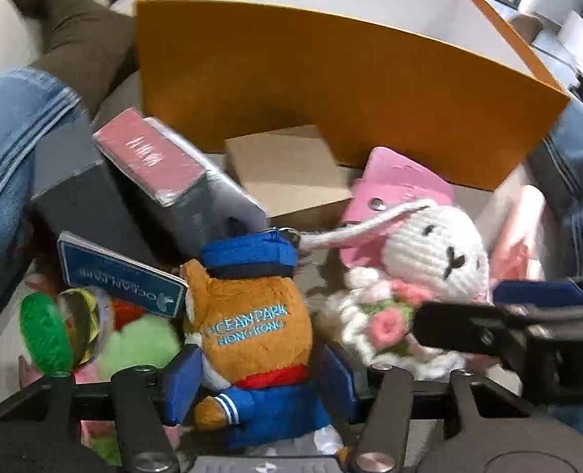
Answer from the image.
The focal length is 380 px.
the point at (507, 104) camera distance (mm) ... 212
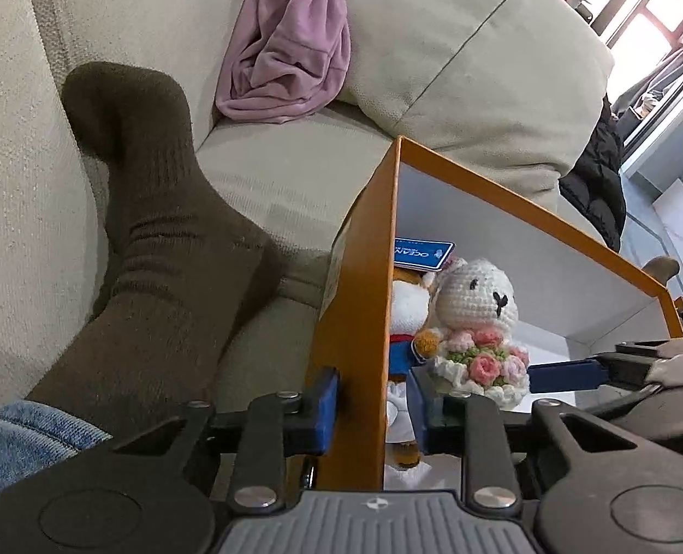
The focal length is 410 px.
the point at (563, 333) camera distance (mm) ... 348
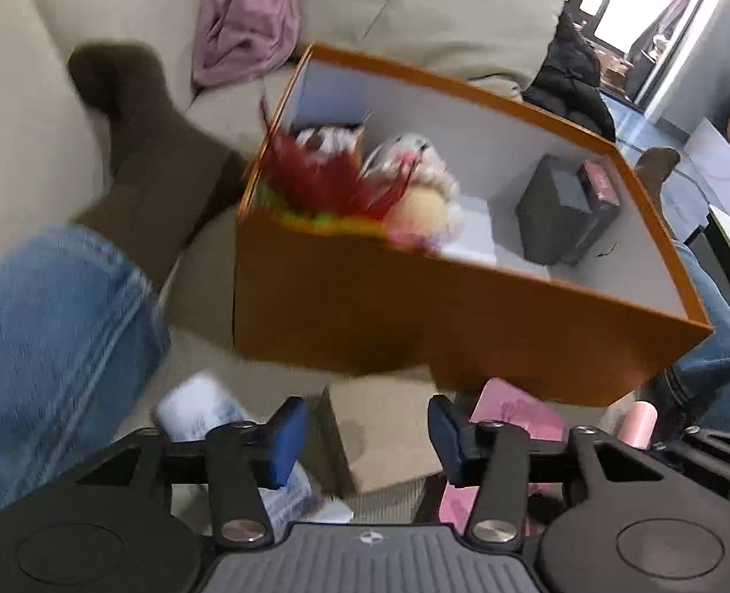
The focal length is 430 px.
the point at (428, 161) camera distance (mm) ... 281
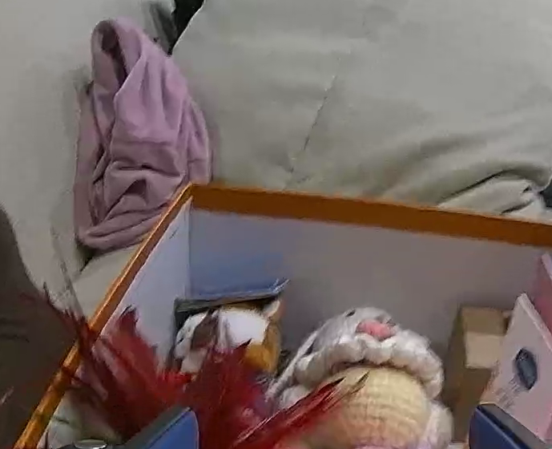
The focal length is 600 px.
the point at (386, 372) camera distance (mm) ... 258
